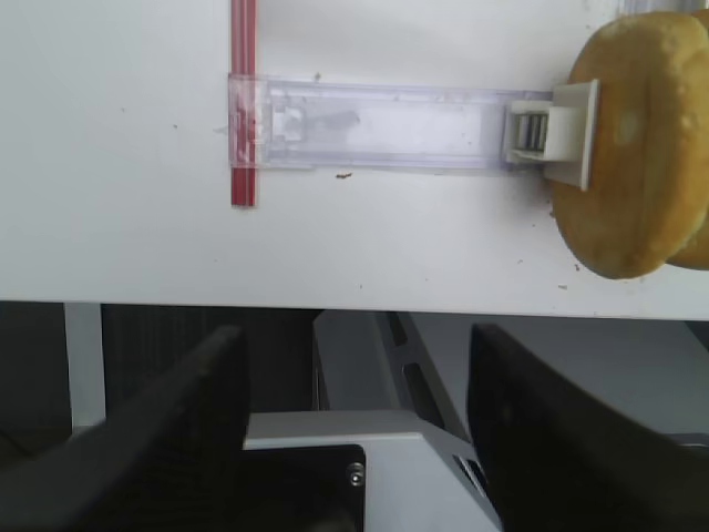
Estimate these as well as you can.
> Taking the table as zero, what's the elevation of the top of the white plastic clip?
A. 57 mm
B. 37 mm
A. 57 mm
